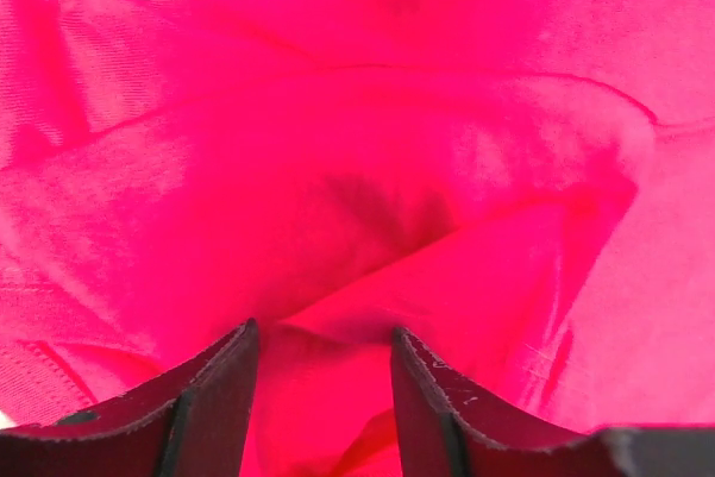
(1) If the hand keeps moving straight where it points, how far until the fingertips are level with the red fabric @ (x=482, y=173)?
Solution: 4.4 centimeters
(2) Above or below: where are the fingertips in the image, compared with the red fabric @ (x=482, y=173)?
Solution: Below
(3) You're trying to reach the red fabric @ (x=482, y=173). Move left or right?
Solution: Right
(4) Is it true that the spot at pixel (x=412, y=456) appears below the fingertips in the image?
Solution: Yes
